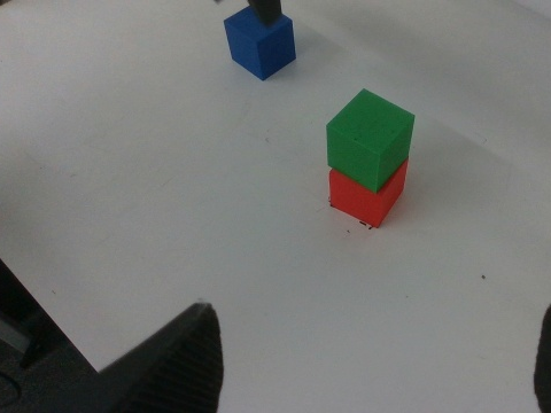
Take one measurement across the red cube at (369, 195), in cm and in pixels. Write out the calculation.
Physical size ≈ 6.7 cm
Edge pixels: (329, 201), (402, 191)
Apparent size = √((402 − 329)² + (201 − 191)²) = 74 px
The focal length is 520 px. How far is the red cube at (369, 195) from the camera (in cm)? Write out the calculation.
Depth = focal length × physical size ÷ apparent size = 520 × 6.7 ÷ 74 = 47.1 cm
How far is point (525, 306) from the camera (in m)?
0.429
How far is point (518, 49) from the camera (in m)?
0.591
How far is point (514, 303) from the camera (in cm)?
43.0
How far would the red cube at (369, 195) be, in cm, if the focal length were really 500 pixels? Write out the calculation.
Depth = focal length × physical size ÷ apparent size = 500 × 6.7 ÷ 74 = 45.3 cm
